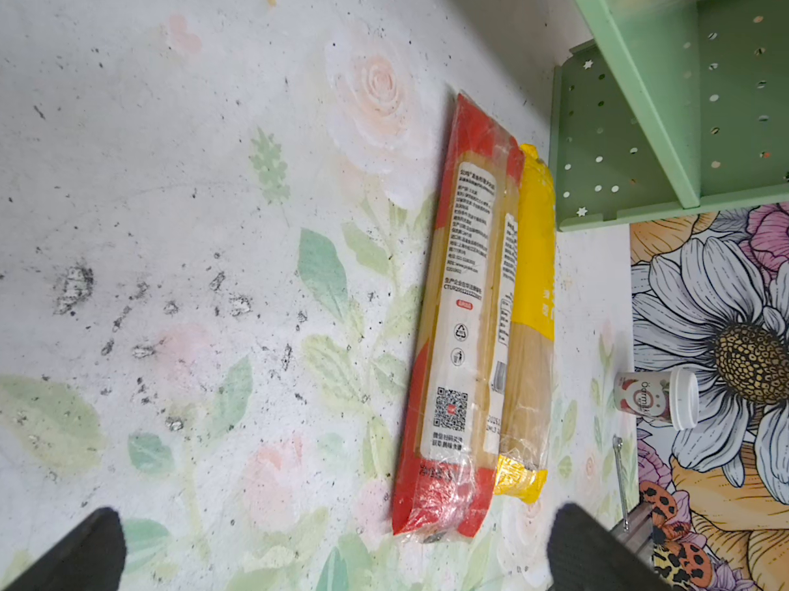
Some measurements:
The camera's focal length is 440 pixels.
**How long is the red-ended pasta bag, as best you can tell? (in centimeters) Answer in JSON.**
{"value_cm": 27.2}

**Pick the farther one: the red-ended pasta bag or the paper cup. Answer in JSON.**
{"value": "paper cup"}

